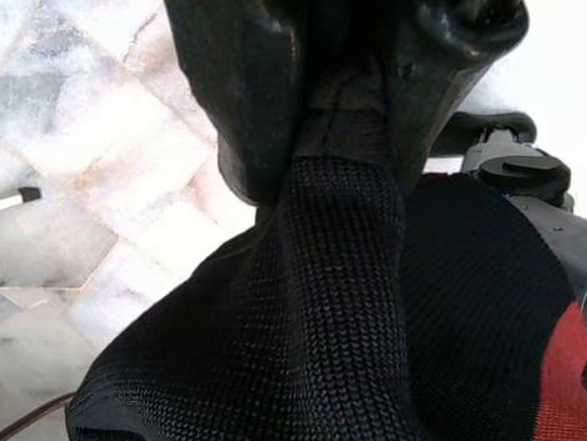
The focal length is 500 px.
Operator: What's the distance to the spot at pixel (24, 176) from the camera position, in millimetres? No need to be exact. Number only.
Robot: 853
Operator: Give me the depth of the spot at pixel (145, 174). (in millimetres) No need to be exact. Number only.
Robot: 829
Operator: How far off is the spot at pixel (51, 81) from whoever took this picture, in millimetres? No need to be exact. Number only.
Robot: 783
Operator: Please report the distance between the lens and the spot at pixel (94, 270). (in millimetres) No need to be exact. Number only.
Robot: 917
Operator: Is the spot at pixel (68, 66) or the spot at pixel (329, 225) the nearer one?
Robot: spot at pixel (329, 225)
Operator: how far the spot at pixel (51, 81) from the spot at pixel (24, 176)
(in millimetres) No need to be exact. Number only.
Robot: 180
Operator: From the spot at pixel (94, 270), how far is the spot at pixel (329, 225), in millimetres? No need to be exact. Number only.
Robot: 936
